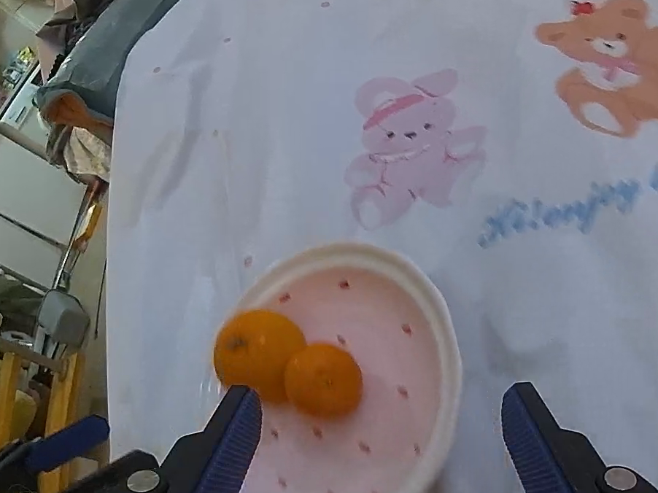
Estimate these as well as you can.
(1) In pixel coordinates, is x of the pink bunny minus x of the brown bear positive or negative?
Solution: Negative
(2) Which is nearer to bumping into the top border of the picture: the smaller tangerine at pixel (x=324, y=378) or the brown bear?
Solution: The brown bear
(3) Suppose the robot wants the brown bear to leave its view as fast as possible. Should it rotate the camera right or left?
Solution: Left
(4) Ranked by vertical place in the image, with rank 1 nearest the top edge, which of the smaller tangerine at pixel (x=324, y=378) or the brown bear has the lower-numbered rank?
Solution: The brown bear
